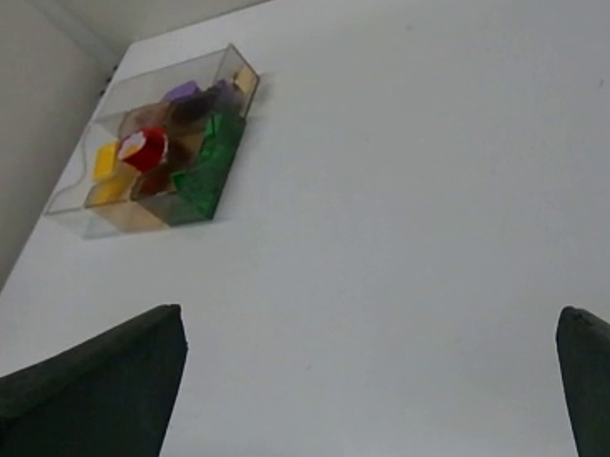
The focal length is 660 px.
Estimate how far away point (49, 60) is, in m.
1.063
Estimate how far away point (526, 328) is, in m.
0.529
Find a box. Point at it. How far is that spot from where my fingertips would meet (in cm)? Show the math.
Where the fingertips would meet: pixel (367, 323), depth ≈ 14.9 cm
Box: pixel (155, 153), depth ≈ 82.8 cm
Ahead = object depth − fingertip depth = 82.8 − 14.9 = 67.9 cm
Right of the fingertips ≈ -29.7 cm
Down from the fingertips ≈ -12.8 cm
Total distance = √(ahead² + right² + down²) = √(67.9² + (-29.7)² + (-12.8)²) = 75.2 cm
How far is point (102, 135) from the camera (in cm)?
93.4
